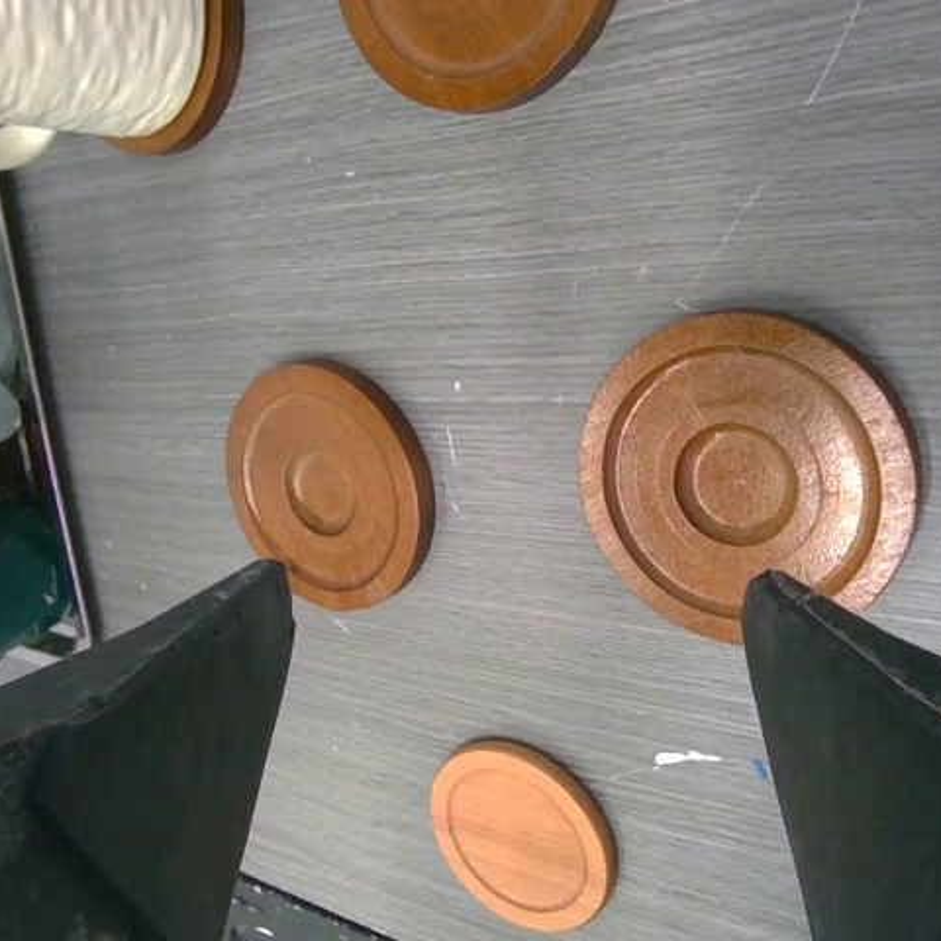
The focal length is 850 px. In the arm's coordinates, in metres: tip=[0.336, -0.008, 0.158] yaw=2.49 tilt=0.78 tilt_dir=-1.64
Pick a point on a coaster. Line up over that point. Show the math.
Coaster: pixel (206, 79)
Spot straight below the gripper: (735, 443)
Gap right in the picture ≈ -0.216 m
Gap up in the picture ≈ 0.127 m
Picture right, in the arm's axes = (cos(yaw), sin(yaw)) = (cos(2.49), sin(2.49)) = (-0.795, 0.606)
Picture up, in the arm's axes = (-sin(yaw), cos(yaw)) = (-0.606, -0.795)
Move = gap right · picture right + gap up · picture up = -0.216 · (-0.795, 0.606) + 0.127 · (-0.606, -0.795) = (0.095, -0.232) m
Target = tip + move = (0.336, -0.008) + (0.095, -0.232) = (0.431, -0.240) m
Distance to move = √(0.095² + (-0.232)²) = 0.251 m
Lined up to begin with (within 0.02 m)? 0.251 ≥ 0.02, so no
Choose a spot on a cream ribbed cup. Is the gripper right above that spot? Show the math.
Cream ribbed cup: pixel (46, 59)
Spot straight below the gripper: (735, 443)
Gap right in the picture ≈ -0.222 m
Gap up in the picture ≈ 0.123 m
Picture right, in the arm's axes = (cos(yaw), sin(yaw)) = (cos(2.49), sin(2.49)) = (-0.795, 0.606)
Picture up, in the arm's axes = (-sin(yaw), cos(yaw)) = (-0.606, -0.795)
Move = gap right · picture right + gap up · picture up = -0.222 · (-0.795, 0.606) + 0.123 · (-0.606, -0.795) = (0.102, -0.232) m
Target = tip + move = (0.336, -0.008) + (0.102, -0.232) = (0.438, -0.240) m
Distance to move = √(0.102² + (-0.232)²) = 0.253 m
Lined up (within 0.02 m)? 0.253 ≥ 0.02, so no
